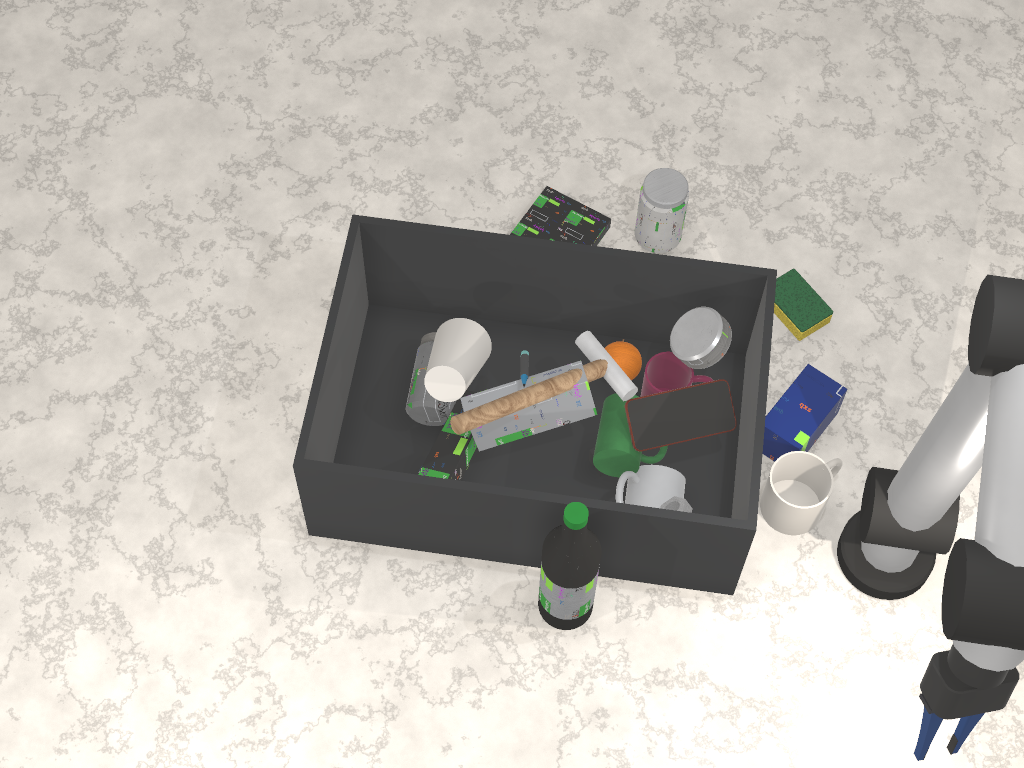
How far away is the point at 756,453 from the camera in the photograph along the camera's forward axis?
2120 millimetres

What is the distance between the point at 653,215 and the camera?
8.029ft

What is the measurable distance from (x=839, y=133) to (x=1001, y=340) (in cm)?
113.6

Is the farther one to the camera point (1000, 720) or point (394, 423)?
point (394, 423)

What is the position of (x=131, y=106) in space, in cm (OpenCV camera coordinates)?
(-62.2, -45.4, 266.1)

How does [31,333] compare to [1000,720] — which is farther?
[31,333]

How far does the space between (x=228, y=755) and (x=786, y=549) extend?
81.6 centimetres

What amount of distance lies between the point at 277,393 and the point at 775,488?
2.429 ft

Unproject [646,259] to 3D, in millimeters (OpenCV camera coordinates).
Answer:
(187, -173, 2266)

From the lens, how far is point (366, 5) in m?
2.774

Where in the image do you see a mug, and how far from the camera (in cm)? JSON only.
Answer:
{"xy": [618, 441], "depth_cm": 224.1}

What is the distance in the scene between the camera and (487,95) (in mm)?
2683

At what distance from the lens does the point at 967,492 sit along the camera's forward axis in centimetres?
234.2

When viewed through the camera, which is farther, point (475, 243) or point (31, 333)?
point (31, 333)

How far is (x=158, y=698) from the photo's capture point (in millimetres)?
2175

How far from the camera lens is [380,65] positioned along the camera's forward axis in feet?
8.893

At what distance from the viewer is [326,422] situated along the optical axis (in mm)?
2242

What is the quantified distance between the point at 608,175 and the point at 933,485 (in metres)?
0.869

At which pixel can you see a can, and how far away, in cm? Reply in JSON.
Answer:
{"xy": [700, 337], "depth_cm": 227.1}
